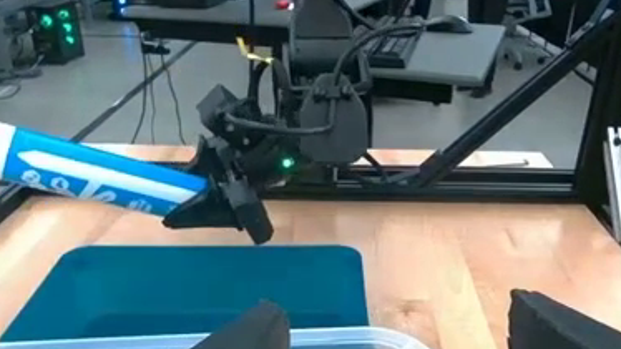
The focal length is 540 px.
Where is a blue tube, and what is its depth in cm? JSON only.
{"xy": [39, 160], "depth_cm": 44.1}
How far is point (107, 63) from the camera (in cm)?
440.9
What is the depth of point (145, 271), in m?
0.467
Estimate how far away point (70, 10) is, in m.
4.250
